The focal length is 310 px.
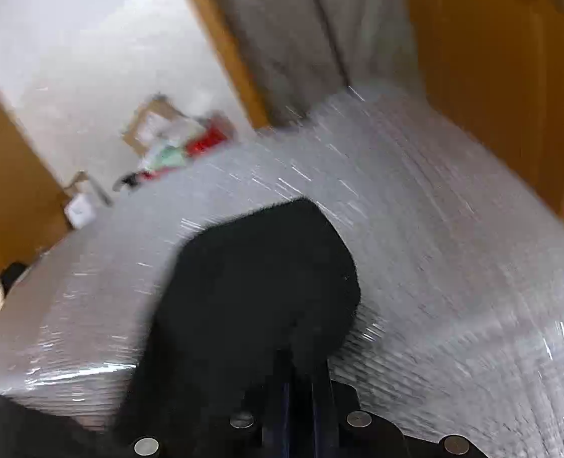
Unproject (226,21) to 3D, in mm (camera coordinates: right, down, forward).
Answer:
(-223, -812, 992)

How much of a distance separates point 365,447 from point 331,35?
1.52 m

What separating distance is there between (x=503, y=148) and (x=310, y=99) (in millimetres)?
915

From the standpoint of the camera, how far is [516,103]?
62.9 centimetres

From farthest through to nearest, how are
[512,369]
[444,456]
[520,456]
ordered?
[512,369]
[520,456]
[444,456]

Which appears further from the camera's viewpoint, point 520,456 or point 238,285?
point 238,285

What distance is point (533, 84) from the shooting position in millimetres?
517

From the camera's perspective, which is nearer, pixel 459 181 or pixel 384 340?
pixel 384 340

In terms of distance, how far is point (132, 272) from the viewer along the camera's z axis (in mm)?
285

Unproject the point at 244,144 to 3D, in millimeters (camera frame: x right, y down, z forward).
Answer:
(-51, -114, 404)

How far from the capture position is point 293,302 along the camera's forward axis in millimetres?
169

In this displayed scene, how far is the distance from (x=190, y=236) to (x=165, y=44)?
104.4cm

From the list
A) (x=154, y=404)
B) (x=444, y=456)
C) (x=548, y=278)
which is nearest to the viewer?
(x=444, y=456)

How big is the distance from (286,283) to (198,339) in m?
0.07

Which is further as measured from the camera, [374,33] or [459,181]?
[374,33]

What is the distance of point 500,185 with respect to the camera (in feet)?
0.62

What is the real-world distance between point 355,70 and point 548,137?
100.4cm

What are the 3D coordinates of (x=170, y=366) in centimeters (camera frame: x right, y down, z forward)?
(-7.3, 8.6, 17.6)

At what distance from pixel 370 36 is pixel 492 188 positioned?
138.7 centimetres

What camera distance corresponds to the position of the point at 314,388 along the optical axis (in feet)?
0.28

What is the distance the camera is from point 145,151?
1058 mm

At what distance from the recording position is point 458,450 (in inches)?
2.01

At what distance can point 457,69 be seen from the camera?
35.80 inches
